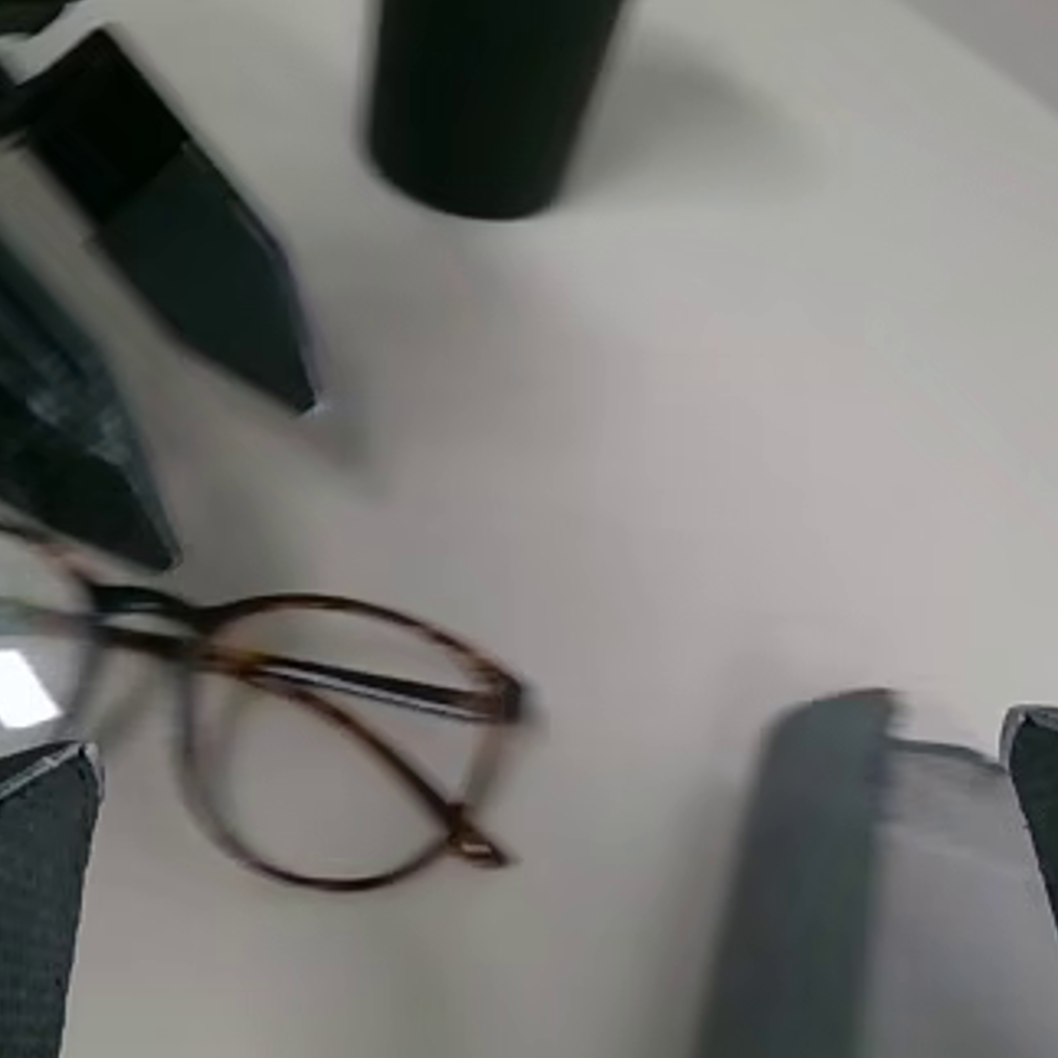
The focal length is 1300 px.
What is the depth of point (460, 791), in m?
0.223
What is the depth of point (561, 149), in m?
0.337
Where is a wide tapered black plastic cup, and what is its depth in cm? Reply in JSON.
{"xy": [499, 4], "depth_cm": 29.5}
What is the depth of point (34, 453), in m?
0.166
